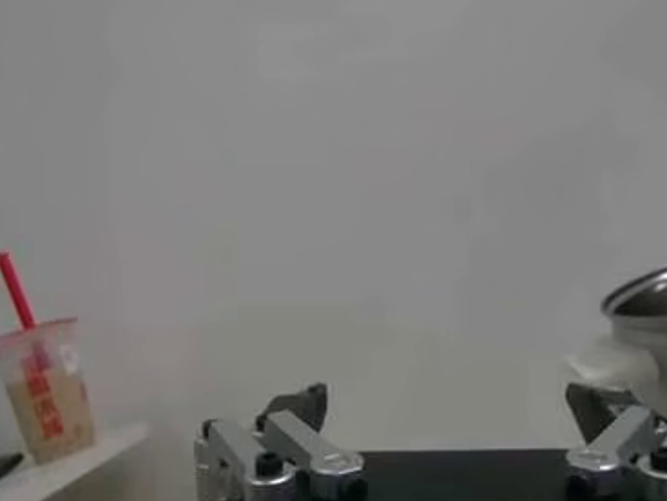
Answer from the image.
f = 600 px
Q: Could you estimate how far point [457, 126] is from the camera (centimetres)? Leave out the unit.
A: 71
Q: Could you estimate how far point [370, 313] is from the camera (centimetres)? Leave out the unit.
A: 74
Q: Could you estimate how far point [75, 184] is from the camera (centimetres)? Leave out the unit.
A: 83
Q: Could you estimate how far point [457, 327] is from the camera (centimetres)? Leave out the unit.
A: 71
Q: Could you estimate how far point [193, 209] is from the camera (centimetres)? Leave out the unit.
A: 79
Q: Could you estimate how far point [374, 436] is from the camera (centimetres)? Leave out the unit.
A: 74
